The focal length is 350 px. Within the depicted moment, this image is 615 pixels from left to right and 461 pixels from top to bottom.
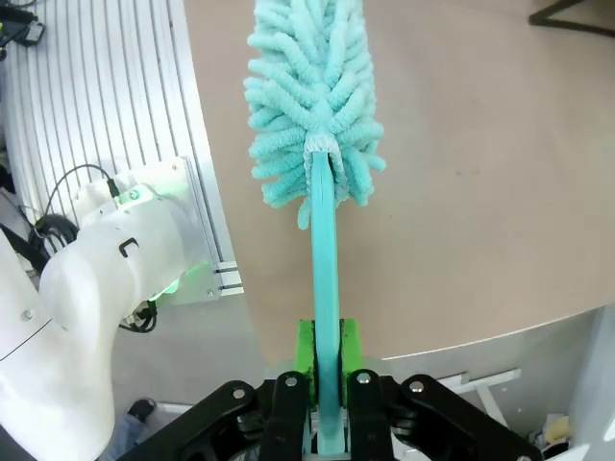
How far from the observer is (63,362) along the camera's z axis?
230 millimetres

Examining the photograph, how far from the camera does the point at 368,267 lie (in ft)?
1.27

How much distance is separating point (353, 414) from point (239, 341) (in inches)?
55.52

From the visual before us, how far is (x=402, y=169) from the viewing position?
1.163 ft

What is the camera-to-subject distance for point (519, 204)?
13.98 inches

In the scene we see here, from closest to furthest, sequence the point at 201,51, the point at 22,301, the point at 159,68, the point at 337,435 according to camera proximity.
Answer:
the point at 337,435 < the point at 22,301 < the point at 201,51 < the point at 159,68

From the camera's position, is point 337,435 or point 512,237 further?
point 512,237

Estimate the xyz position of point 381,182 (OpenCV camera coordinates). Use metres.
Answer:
(0.081, -0.059, 0.360)

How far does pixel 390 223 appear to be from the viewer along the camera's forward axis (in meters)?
0.37

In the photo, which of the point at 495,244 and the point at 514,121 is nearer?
the point at 514,121

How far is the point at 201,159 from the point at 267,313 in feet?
0.83

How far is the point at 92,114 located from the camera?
0.48 m

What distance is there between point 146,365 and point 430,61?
5.576 ft

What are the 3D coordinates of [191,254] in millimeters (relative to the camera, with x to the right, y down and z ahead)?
(-179, 24, 522)

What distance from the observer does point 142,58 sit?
1.492 feet

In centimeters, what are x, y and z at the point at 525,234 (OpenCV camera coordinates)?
(26.9, -0.5, 36.6)

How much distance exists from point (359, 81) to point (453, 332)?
371 millimetres

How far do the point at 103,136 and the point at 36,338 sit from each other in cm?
39.6

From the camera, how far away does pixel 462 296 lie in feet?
1.29

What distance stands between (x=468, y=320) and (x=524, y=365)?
1.40 metres

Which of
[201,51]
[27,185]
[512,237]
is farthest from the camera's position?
[27,185]

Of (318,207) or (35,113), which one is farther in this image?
(35,113)

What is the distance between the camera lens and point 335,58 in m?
0.13
